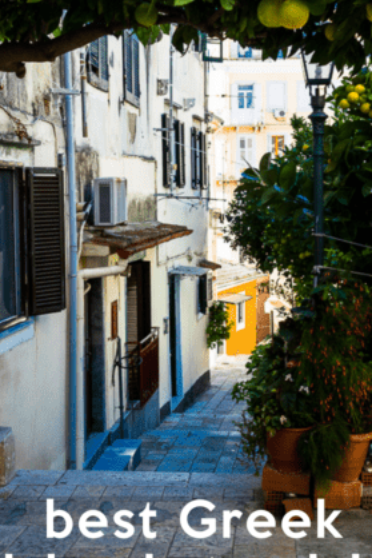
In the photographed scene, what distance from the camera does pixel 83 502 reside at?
6354 millimetres

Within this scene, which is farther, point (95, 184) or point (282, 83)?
point (282, 83)

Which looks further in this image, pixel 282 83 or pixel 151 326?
pixel 282 83

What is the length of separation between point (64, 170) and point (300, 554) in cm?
591

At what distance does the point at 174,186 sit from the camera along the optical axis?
1721 centimetres

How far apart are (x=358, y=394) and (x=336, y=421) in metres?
0.24

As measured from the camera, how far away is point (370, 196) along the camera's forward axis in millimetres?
6413

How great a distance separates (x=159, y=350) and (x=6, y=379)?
7.64 meters

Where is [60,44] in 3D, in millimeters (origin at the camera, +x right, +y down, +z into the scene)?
(-557, -1040, 3598)

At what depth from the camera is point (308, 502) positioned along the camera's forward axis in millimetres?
5770

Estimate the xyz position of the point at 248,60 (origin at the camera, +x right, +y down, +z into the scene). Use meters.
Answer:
(2.51, -8.72, 32.36)

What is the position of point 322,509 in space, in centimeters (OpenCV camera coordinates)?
(95, 160, 575)

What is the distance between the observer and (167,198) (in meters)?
16.5

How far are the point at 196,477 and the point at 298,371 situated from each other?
1689 millimetres

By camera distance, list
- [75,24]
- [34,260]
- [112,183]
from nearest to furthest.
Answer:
[75,24] → [34,260] → [112,183]

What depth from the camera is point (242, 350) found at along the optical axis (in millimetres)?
33238

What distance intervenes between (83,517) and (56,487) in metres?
0.83

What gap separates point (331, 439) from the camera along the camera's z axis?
5.61 m

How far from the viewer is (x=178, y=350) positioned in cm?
1796

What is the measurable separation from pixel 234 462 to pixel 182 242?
25.4ft

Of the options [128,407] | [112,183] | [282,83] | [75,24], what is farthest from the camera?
[282,83]

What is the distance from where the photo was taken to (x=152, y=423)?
1476 centimetres

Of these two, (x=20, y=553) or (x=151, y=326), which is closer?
(x=20, y=553)
